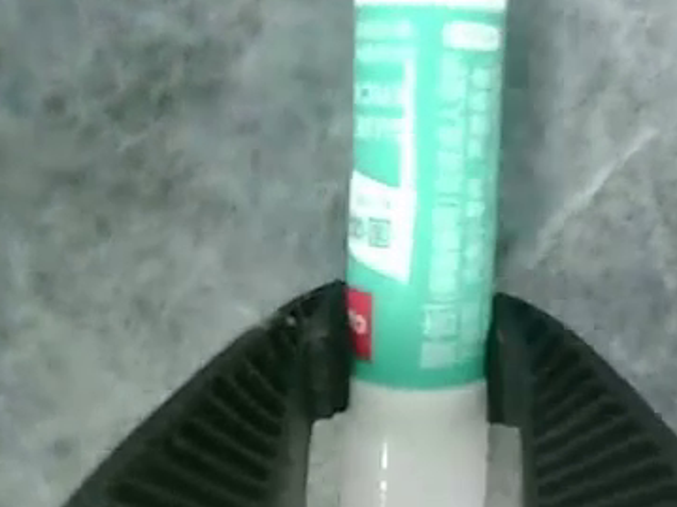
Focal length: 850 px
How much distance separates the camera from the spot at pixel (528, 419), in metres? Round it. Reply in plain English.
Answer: From the lens, the spot at pixel (528, 419) is about 0.10 m away.
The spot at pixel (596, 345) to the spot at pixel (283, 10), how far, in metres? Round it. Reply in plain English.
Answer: The vector from the spot at pixel (596, 345) to the spot at pixel (283, 10) has a length of 0.07 m.
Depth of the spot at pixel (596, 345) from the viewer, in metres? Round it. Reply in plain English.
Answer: From the lens, the spot at pixel (596, 345) is about 0.13 m away.
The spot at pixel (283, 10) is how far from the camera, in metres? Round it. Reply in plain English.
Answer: Along the camera's viewing axis, the spot at pixel (283, 10) is 0.12 m out.
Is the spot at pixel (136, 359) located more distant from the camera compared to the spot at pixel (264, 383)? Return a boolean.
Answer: True
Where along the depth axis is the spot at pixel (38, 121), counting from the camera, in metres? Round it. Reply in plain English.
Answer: The spot at pixel (38, 121) has a depth from the camera of 0.12 m.
